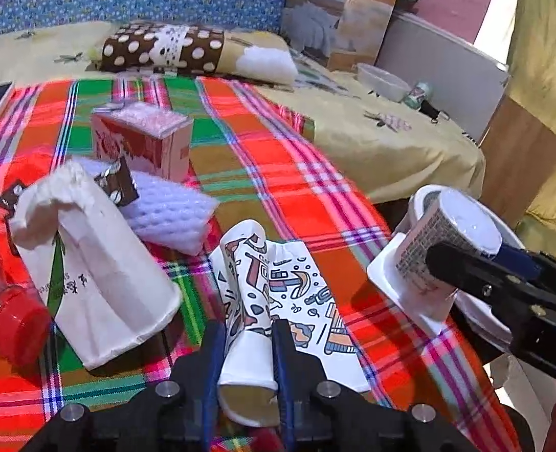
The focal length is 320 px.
Compare the depth of the plaid cloth at (x=279, y=175) and the white foam wrap at (x=172, y=211). Which is farther? the plaid cloth
Next, the distance between the crushed patterned paper cup at (x=253, y=293) and the box at (x=335, y=11). In m, please. 1.252 m
From the camera, how far is the brown wrapper at (x=120, y=185)? In m, please. 0.154 m
Compare the depth of the box at (x=335, y=11) and the dotted pillow at (x=161, y=47); which is closer to the camera? the dotted pillow
Tell me how far into the scene the red carton at (x=141, y=139) sits, measured from the camera. In m, please. 0.187 m
How far apart are point (x=469, y=358) and the dotted pillow at (x=161, y=47) in real space, point to point? In m, please. 0.755 m
Tell me which of the white paper cup at (x=249, y=353) and the crushed patterned paper cup at (x=253, y=293) is more distant from the lens. the crushed patterned paper cup
please estimate depth for point (x=415, y=7)
In m, please. 1.086 m
